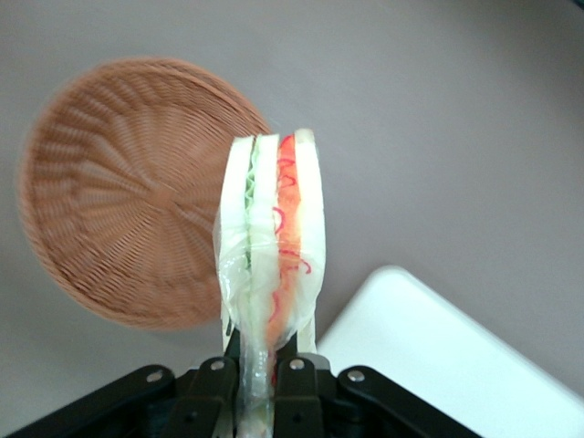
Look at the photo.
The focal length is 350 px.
Need depth of the spot at pixel <345, 382> from the camera. (in inches) Format: JSON -> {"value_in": 4.2}
What is the depth value of the spot at pixel <204, 133> in inches? Format: JSON -> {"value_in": 16.1}
Please tell me the depth of the spot at pixel <438, 44> as seen from the camera. (in inches) Format: JSON -> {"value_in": 16.2}
How far away does the spot at pixel <234, 36> sit from the point where this was shot in inches? Format: JSON -> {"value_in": 16.2}
Range to the spot at pixel <210, 269> in inches? Format: JSON -> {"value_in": 16.7}
What's the distance to the spot at pixel <439, 25> from the camera position in inches? Format: JSON -> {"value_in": 16.1}
The spot at pixel <204, 133> is how far from the spot at pixel <345, 382> in inches? Format: JSON -> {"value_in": 14.1}
